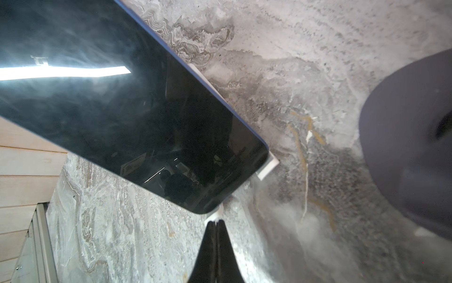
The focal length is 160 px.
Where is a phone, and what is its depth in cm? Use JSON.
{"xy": [98, 86], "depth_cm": 7.0}
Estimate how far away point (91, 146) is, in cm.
8.1
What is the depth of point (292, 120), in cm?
10.9
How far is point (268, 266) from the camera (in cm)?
10.2
